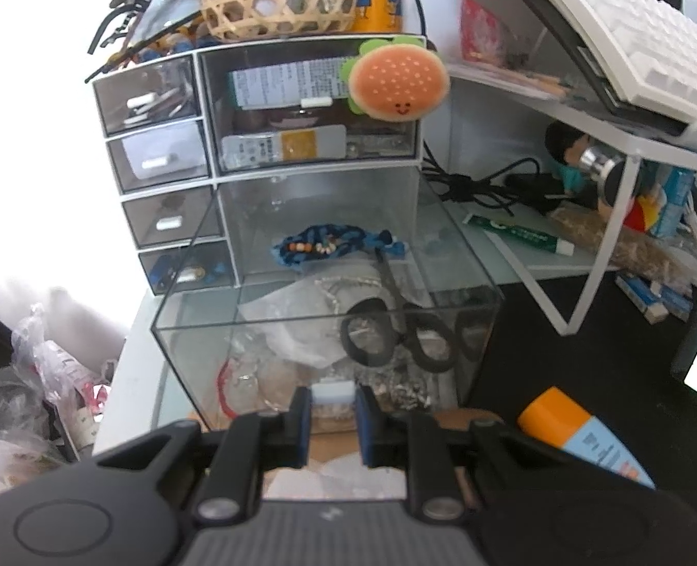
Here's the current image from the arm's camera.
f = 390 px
> Work out how far the point at <250, 397> is from the camera's viewpoint. Round it. Say it as you would aloud.
sixteen centimetres
> Compute the norm of the vector from the point at <467, 349> to the point at <385, 426>. Round it. Say it as you would aloud.
eight centimetres
> depth from camera for the point at <618, 164>
Round it. Say it as you would aloud.
sixteen centimetres
> Which of the point at <374, 11> and the point at <385, 426> is the camera farther from?
the point at <374, 11>
> The point at <545, 150> is how far from the camera? Round it. Say it as you would aloud.
forty-three centimetres
> The point at <94, 228> — depth? Round it. Say it as you would aloud.
forty centimetres
